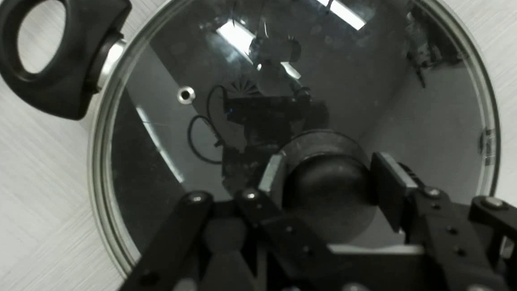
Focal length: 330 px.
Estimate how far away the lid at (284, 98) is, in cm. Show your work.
True span: about 23.4 cm
Endpoints: (95, 137), (480, 59)
Span in pixels = sqrt((480 - 95)^2 + (137 - 59)^2) = 393 px
Depth = focal length * true span / span in pixels = 330 * 23.4 / 393 = 19.6 cm
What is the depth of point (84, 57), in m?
0.186
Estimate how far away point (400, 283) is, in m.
0.080
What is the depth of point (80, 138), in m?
0.300
